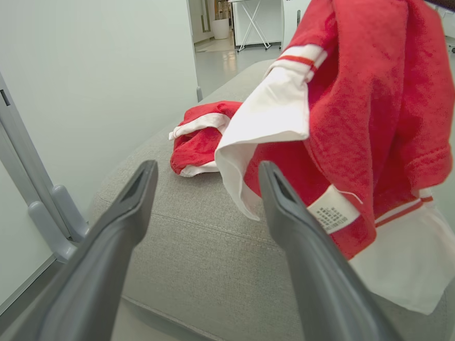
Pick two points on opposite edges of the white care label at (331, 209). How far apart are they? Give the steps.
True size ≈ 2.3 cm
Edge pixels: (319, 197), (346, 225)
Size in pixels = √((346 − 319)² + (225 − 197)²) = 39 px
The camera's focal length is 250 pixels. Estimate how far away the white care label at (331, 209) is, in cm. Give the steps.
Depth = focal length × true size ÷ size in pixels = 250 × 2.3 ÷ 39 = 14.7 cm
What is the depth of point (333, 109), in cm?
13.2
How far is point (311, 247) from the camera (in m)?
0.07
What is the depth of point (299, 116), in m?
0.14
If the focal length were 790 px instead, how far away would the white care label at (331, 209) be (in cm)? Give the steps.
Depth = focal length × true size ÷ size in pixels = 790 × 2.3 ÷ 39 = 46.6 cm
